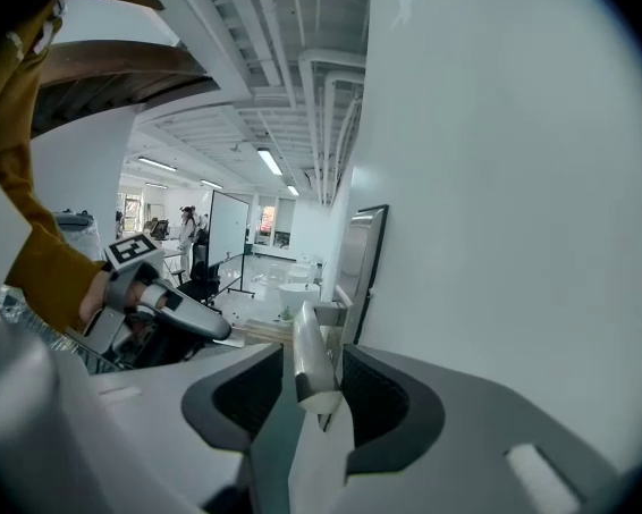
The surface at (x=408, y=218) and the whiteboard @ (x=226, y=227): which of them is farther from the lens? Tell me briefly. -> It's the whiteboard @ (x=226, y=227).
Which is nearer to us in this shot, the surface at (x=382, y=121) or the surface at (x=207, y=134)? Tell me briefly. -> The surface at (x=382, y=121), I think.
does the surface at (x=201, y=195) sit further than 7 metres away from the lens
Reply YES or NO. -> NO.
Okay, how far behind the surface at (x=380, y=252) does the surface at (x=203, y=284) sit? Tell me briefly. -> Looks like 1.91 metres.
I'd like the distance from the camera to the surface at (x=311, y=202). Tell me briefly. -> Depth: 4.31 metres.
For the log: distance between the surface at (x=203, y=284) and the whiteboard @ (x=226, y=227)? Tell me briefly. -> About 0.86 metres apart.
